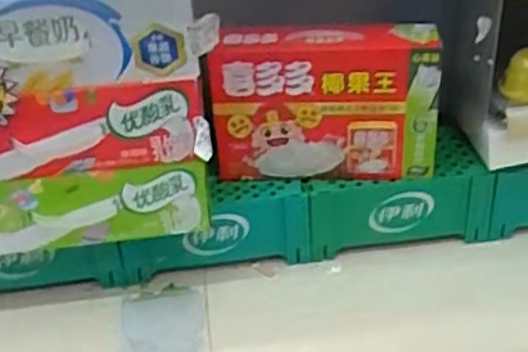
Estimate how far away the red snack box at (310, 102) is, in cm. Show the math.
Edge pixels: (209, 96), (439, 93)
Real span ≈ 32.9 cm
Apparent span = sqrt((439 - 209)^2 + (96 - 93)^2) = 230 px
Focal length ≈ 720 px
Distance from the camera = focal length * real span / apparent span = 720 * 32.9 / 230 = 103.0 cm
